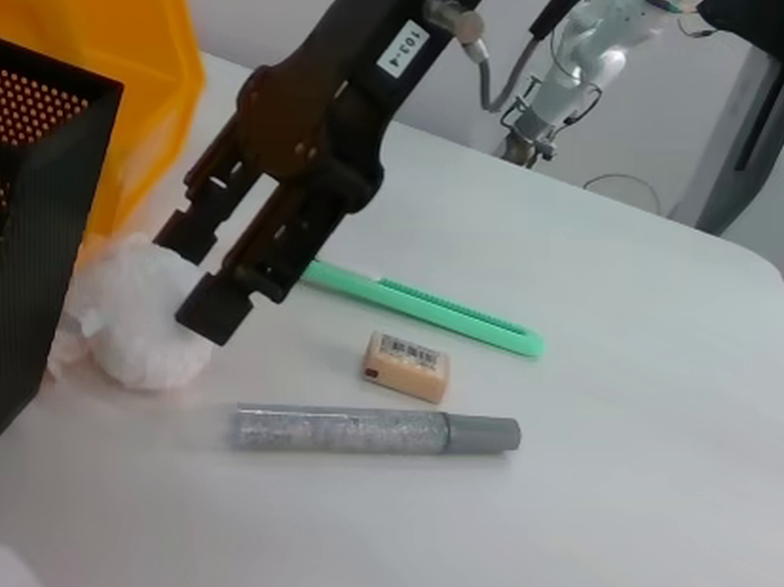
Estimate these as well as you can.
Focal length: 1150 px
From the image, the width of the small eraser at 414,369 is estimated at 19 mm.
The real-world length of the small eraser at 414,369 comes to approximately 32 mm.
